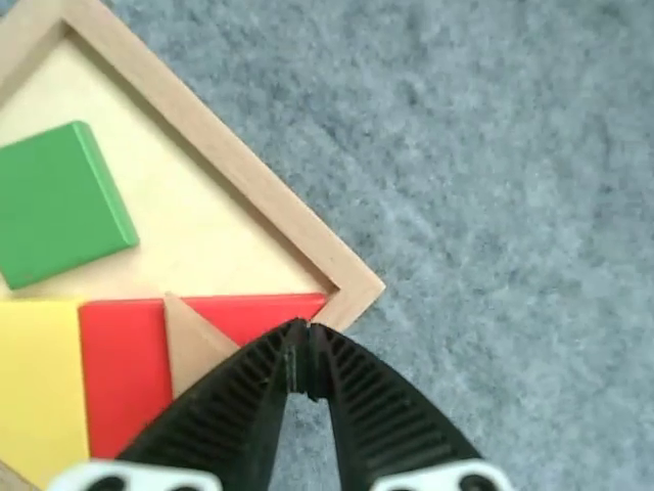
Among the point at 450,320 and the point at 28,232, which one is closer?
the point at 28,232

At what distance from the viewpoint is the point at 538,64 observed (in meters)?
0.140

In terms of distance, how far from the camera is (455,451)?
0.081m

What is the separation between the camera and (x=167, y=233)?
13.3 cm

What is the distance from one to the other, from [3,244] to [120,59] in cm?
5.7

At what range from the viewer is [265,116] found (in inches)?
5.29

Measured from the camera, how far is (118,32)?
0.392 feet

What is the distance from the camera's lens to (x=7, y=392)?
12.7cm

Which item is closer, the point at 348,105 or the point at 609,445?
the point at 348,105

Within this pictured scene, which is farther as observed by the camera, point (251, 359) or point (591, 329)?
point (591, 329)

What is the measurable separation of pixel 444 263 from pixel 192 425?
89mm

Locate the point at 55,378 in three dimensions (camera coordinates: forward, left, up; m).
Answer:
(0.128, 0.078, -0.037)

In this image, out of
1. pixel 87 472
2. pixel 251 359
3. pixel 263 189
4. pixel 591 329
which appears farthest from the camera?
pixel 591 329

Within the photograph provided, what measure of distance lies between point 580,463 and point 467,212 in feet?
0.316

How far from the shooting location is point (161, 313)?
0.128 m

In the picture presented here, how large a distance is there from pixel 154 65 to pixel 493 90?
0.097 m

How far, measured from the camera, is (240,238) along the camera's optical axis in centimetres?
13.4

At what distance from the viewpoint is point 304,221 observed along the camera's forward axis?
5.16 inches

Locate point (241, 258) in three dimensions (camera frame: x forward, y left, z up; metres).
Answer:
(0.135, 0.028, -0.004)

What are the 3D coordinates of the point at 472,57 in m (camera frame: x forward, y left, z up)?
(0.138, -0.040, 0.056)

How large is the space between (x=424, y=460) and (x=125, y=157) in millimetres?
109

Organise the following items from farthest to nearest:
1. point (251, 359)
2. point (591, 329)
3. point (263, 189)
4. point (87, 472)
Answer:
point (591, 329) > point (263, 189) > point (251, 359) > point (87, 472)

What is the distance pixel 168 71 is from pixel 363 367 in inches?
3.59
